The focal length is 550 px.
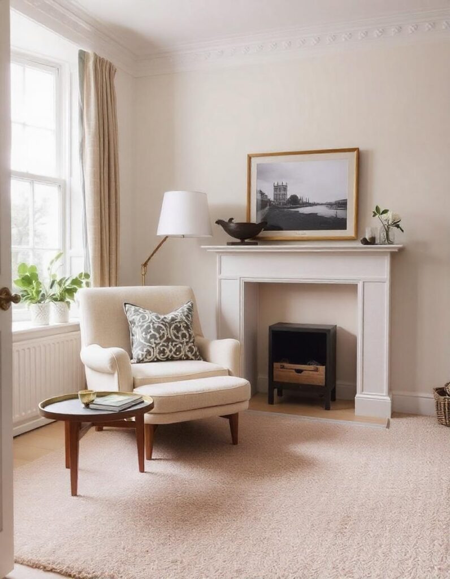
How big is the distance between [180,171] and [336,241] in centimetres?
148

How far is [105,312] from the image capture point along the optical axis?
3.67m

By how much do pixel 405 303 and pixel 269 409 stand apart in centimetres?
128

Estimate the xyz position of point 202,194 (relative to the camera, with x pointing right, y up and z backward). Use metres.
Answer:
(-0.17, 0.74, -4.26)

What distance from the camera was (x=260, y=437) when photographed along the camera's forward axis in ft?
11.3

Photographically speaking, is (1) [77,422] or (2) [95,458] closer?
(1) [77,422]

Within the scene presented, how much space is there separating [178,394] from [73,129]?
2.36 m

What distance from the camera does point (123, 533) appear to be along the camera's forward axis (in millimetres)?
2211

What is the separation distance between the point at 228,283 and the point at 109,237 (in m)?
1.00

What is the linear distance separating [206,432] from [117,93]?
2.87 m

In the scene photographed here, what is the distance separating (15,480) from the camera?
9.04 ft

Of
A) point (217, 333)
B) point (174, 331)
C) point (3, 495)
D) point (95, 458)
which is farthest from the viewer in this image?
point (217, 333)

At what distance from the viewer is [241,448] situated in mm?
3248

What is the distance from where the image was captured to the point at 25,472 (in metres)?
2.87

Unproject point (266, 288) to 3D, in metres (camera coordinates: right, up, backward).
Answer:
(0.35, 0.01, -4.59)

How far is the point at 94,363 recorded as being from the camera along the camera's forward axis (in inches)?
129

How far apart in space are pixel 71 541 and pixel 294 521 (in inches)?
35.8

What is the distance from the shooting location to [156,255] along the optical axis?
4789mm

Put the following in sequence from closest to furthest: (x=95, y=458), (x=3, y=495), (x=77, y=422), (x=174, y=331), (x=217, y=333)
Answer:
(x=3, y=495), (x=77, y=422), (x=95, y=458), (x=174, y=331), (x=217, y=333)

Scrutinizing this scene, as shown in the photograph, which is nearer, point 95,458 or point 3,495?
point 3,495

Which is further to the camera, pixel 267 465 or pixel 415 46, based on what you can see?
pixel 415 46

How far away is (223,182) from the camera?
4.57 m

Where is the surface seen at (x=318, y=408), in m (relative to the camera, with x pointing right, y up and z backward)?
(0.71, -0.90, -4.17)
